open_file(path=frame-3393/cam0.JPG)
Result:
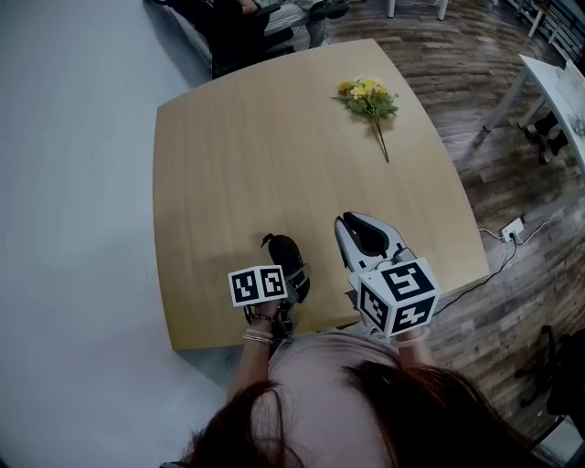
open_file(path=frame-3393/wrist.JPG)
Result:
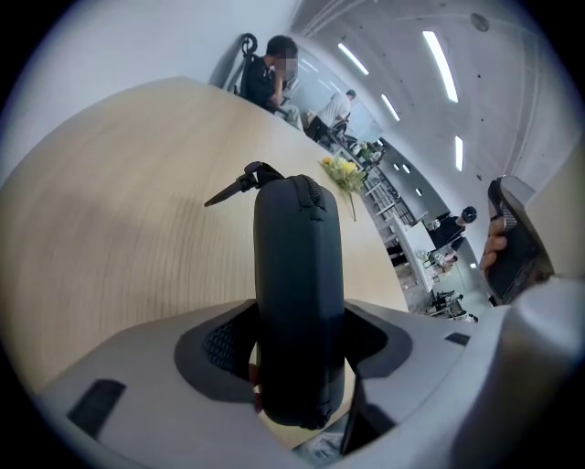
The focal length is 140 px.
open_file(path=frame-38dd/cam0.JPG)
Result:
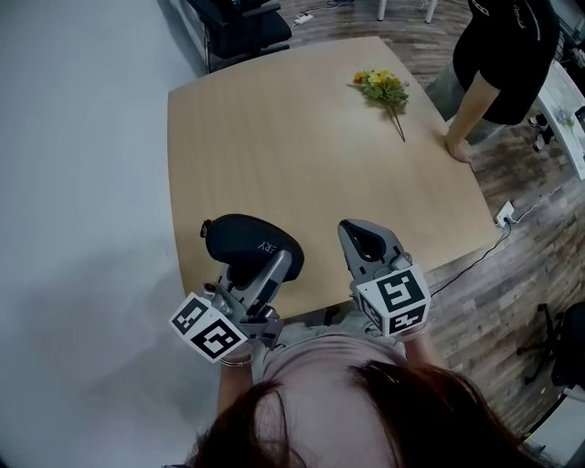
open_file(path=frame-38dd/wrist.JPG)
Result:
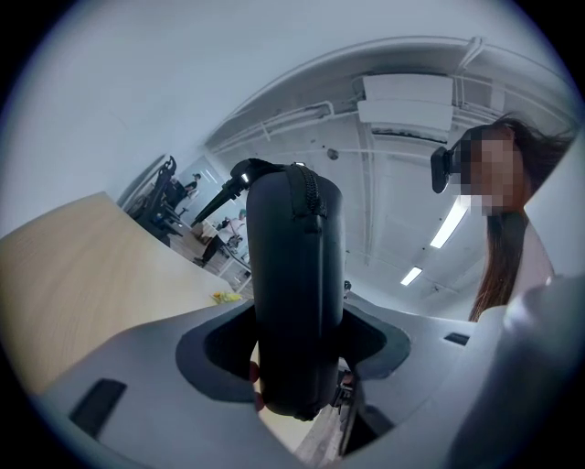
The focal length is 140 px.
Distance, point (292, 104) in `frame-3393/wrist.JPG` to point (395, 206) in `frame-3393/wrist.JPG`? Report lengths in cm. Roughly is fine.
478 centimeters
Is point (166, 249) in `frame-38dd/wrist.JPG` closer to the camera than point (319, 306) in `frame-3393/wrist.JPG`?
no
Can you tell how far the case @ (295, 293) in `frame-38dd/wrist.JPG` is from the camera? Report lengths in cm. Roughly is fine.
7 centimeters
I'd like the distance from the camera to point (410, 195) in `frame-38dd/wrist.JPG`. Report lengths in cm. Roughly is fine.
205 centimeters
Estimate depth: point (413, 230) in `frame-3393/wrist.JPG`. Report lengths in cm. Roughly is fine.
125 centimeters
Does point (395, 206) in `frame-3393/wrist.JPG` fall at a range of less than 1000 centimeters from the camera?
yes
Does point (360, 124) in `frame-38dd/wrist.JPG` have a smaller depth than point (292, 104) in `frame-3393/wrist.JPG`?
yes
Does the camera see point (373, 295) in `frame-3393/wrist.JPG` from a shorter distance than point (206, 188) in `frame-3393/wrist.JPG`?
no
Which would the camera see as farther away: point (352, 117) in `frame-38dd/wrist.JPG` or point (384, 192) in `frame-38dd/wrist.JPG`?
point (384, 192) in `frame-38dd/wrist.JPG`
